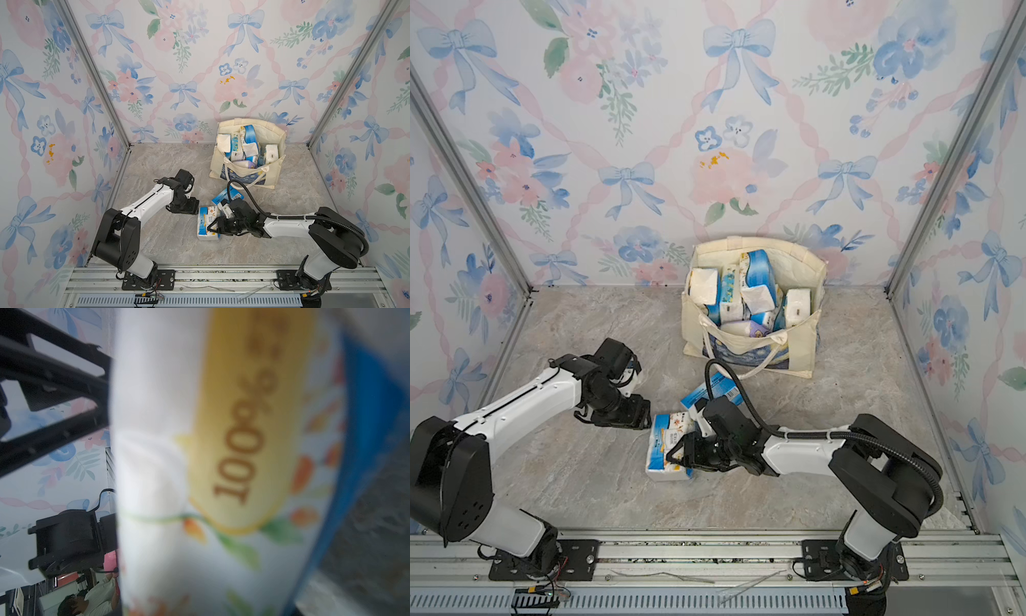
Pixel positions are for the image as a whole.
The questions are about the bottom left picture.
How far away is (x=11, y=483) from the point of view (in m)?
0.46

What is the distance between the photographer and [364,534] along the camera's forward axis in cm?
7.5

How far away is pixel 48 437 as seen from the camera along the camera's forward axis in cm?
8.9

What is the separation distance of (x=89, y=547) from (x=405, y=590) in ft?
1.20

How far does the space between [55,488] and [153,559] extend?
612mm

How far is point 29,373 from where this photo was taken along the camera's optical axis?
7.4 centimetres

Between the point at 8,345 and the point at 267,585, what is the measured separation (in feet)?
0.44

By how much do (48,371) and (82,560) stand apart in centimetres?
30.7

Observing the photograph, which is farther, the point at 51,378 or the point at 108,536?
the point at 108,536

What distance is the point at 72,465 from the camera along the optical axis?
1.729ft

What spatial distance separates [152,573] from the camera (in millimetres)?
73

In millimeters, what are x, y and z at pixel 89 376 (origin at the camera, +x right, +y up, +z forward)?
(-57, 39, 86)

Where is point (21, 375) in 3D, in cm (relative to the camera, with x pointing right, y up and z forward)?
(-7.5, 3.3, 7.3)

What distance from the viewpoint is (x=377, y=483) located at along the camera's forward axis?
70mm

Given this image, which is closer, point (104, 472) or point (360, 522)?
point (360, 522)

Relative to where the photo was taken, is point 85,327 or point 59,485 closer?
point 85,327

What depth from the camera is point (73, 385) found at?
0.275 ft
